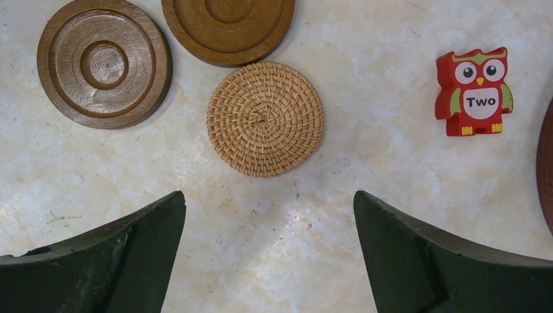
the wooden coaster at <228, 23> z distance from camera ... 24 cm
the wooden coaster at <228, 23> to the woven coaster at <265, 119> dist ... 9 cm
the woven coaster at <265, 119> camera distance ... 24 cm
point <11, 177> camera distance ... 25 cm
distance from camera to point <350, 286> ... 26 cm
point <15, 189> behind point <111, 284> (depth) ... 17 cm
